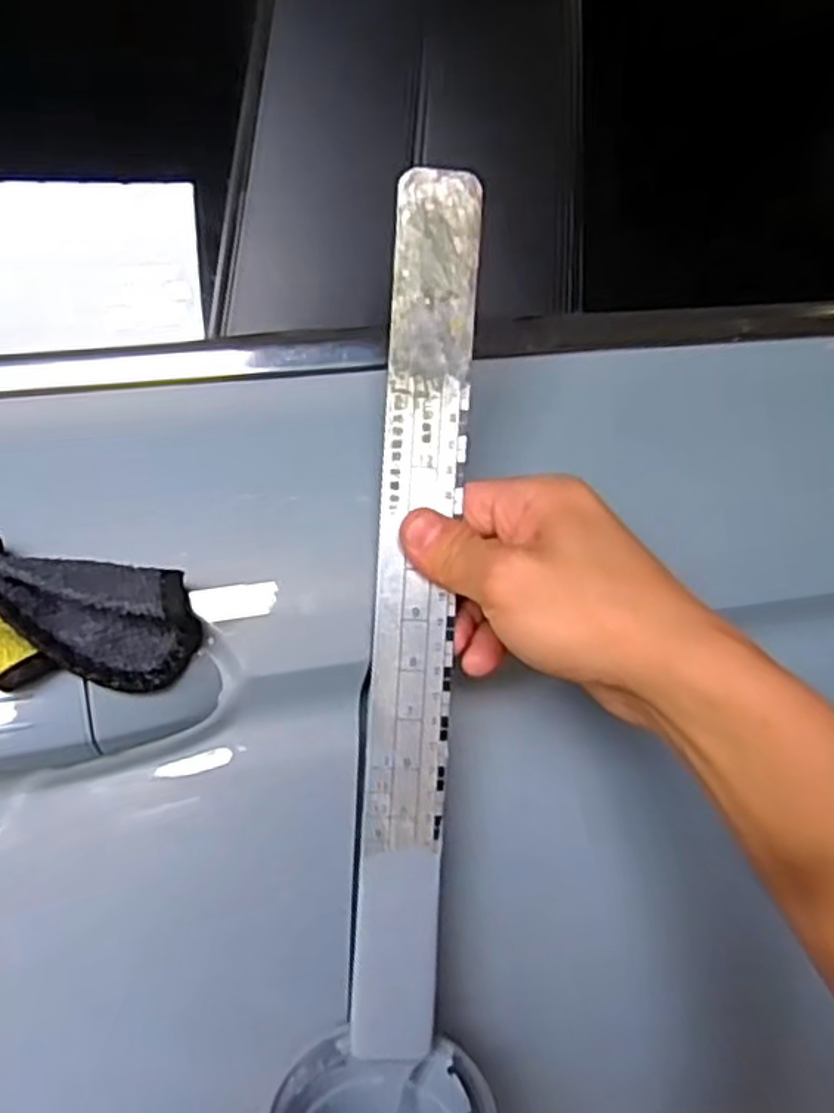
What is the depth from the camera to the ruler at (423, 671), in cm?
34.2
